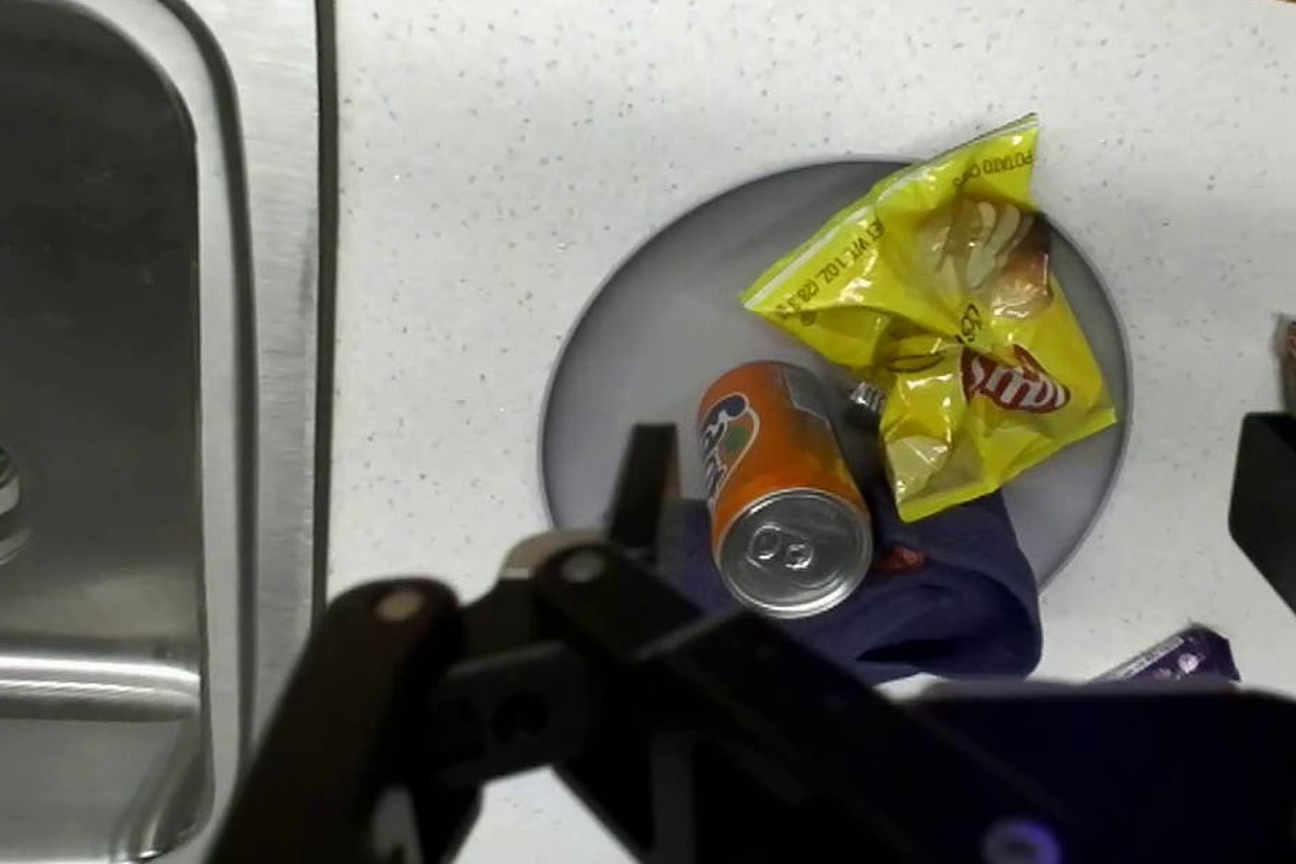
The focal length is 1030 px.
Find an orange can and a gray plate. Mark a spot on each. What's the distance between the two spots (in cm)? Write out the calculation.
Orange can: at (788, 508), depth ≈ 35.4 cm
Gray plate: at (662, 331), depth ≈ 43.1 cm
Offset in the image plane ≈ 8.0 cm
Depth offset = 43.1 - 35.4 = 7.7 cm
Distance = √(offset in the image plane² + depth offset²) = √(8.0² + 7.7²) = 11.1 cm
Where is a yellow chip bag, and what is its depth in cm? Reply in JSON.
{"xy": [920, 293], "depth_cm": 38.9}
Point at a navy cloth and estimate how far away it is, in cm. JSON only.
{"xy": [940, 614], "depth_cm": 40.4}
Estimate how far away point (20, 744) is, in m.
0.557
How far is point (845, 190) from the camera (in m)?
0.414
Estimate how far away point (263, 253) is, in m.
0.394
